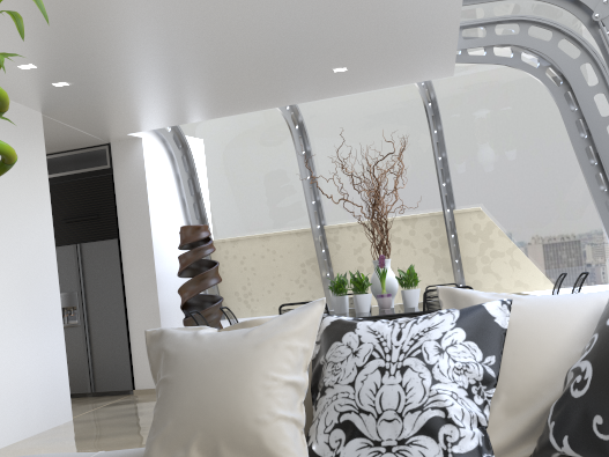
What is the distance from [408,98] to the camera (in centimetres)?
1137

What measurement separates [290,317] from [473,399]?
563 mm

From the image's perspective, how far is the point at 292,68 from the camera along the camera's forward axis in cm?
894

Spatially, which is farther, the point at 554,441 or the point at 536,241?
the point at 536,241

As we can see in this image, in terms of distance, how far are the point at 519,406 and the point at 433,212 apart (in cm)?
895

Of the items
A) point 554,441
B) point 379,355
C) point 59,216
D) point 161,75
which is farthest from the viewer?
point 59,216

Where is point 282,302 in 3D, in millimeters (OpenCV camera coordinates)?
(-270, 908, 12526)

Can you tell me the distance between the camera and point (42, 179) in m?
9.47

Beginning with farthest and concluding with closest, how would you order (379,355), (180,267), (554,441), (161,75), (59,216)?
(59,216)
(180,267)
(161,75)
(379,355)
(554,441)

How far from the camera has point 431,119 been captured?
36.8 feet

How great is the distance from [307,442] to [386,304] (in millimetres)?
6000

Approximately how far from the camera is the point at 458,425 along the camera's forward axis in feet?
8.42

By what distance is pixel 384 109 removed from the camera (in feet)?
37.8

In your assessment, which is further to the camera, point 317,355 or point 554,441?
point 317,355

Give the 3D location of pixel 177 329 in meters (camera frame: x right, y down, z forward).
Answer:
(-0.39, 0.31, 3.10)

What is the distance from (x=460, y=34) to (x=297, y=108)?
2.69m

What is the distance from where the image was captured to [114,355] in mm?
11707

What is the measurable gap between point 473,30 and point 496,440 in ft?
24.7

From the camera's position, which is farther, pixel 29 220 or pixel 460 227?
pixel 460 227

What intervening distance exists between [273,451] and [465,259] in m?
9.21

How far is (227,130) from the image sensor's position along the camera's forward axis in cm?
1215

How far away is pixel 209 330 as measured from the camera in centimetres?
303

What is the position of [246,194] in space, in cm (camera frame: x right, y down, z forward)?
(-70, -40, 1238)
